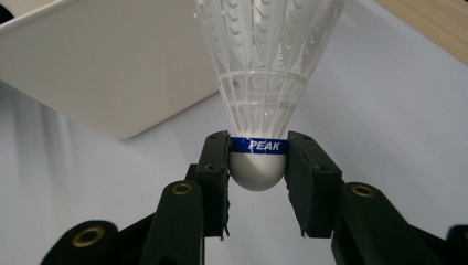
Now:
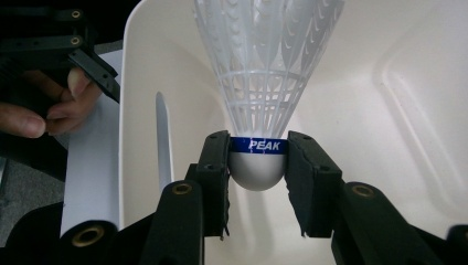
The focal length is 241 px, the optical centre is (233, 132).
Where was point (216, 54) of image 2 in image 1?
moved
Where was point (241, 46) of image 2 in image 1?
moved
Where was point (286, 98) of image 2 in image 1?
moved
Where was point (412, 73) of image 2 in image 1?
out of view
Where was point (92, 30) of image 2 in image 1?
moved
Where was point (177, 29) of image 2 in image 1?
out of view
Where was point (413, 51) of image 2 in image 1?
out of view
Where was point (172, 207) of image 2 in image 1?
on the gripper
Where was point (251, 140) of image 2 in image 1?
moved
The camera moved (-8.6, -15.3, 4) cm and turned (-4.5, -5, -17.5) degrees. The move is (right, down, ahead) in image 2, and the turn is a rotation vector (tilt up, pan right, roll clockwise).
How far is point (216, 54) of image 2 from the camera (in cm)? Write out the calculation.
Match in image 1: it moved, so can't triangulate
Depth by eye ~ 7.8 cm
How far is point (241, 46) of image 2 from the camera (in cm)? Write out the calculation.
Match in image 1: it moved, so can't triangulate
Depth by eye ~ 7.2 cm
